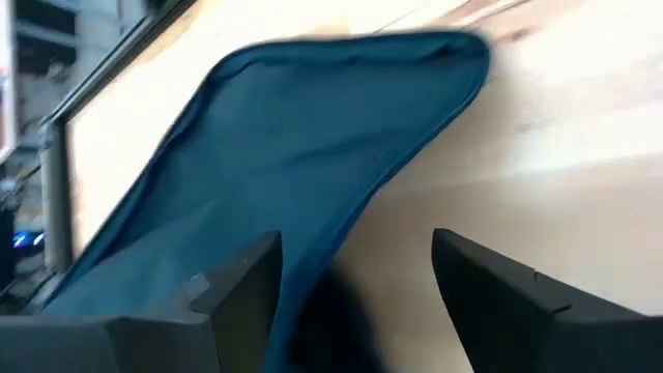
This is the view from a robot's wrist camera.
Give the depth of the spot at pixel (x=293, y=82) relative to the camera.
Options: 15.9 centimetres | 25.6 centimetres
25.6 centimetres
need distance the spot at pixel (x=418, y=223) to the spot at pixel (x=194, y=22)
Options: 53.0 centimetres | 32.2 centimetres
32.2 centimetres
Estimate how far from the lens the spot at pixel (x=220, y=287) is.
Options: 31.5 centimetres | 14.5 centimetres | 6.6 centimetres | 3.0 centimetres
6.6 centimetres
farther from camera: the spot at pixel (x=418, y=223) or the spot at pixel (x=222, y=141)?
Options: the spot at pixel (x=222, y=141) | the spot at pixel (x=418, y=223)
the spot at pixel (x=222, y=141)
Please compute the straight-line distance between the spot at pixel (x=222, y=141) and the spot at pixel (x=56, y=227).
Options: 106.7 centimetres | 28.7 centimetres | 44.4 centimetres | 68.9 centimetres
44.4 centimetres
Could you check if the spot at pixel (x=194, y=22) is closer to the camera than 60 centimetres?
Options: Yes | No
Yes
